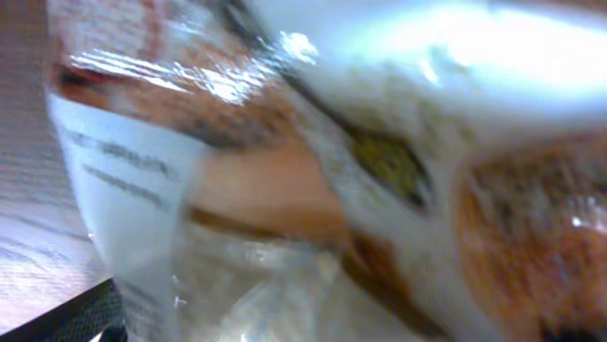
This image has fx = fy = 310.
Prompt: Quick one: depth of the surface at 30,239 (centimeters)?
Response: 9.9 cm

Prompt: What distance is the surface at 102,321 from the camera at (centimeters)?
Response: 7.4 cm

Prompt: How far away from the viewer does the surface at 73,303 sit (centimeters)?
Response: 6.8 cm

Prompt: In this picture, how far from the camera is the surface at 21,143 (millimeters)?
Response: 91 mm

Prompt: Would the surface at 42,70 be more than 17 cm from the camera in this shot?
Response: No

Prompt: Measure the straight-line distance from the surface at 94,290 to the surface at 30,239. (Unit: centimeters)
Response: 4.6 cm

